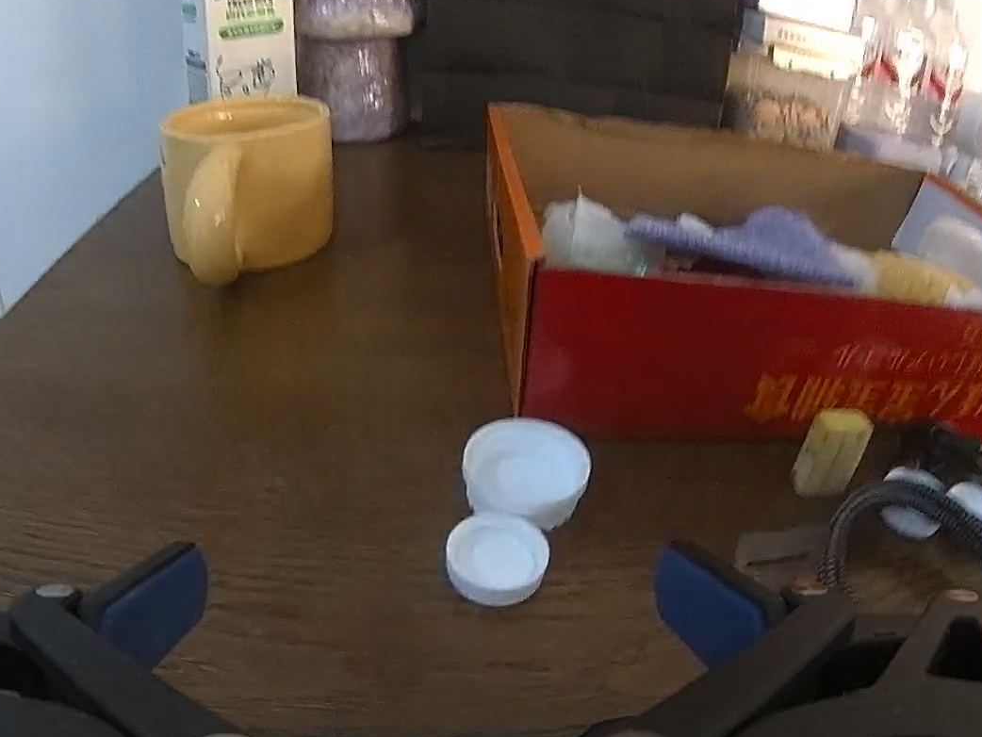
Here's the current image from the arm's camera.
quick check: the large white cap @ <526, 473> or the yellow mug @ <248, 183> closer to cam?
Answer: The large white cap is nearer.
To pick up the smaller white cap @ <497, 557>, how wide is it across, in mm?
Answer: About 30 mm.
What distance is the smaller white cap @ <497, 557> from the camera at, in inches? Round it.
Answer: Maybe 8 in.
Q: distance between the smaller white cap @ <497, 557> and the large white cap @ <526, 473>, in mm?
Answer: 33 mm
